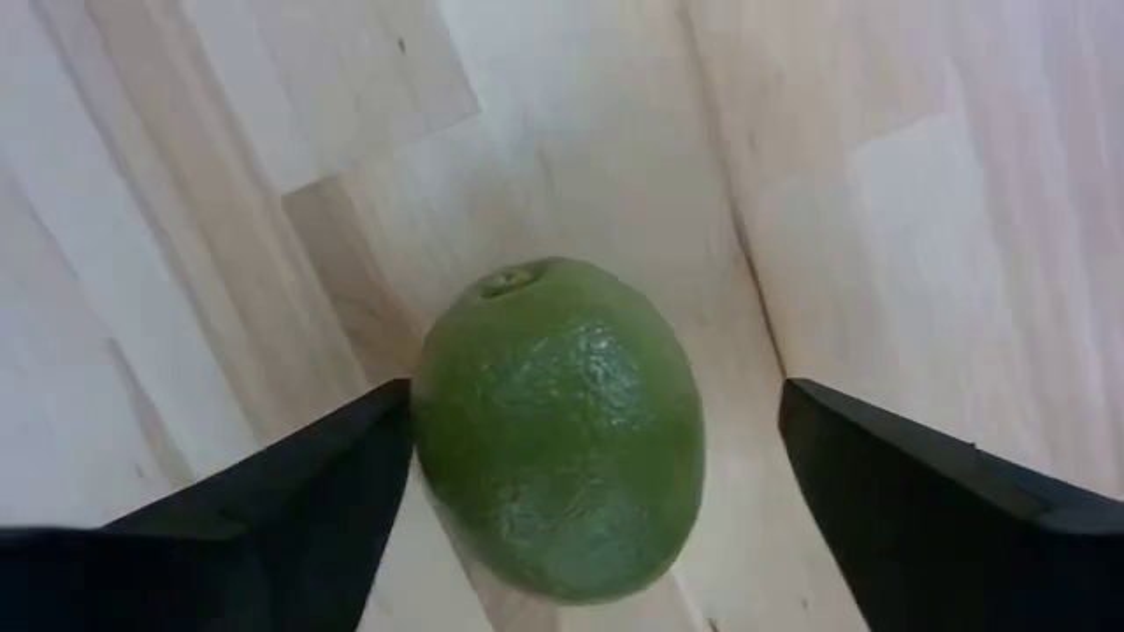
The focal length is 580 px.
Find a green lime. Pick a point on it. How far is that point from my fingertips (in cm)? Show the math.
Where the fingertips would meet: at (616, 411), depth ≈ 10.9 cm
Green lime: at (559, 430), depth ≈ 8.1 cm
Forward = object depth - fingertip depth = 8.1 - 10.9 = -2.8 cm
Right of the fingertips ≈ -1.1 cm
Down from the fingertips ≈ -0.2 cm
Straight-line distance = √(forward² + right² + down²) = √((-2.8)² + (-1.1)² + (-0.2)²) = 3.0 cm
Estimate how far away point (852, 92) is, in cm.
11.1
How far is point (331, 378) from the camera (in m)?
0.122
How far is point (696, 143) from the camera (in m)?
0.113
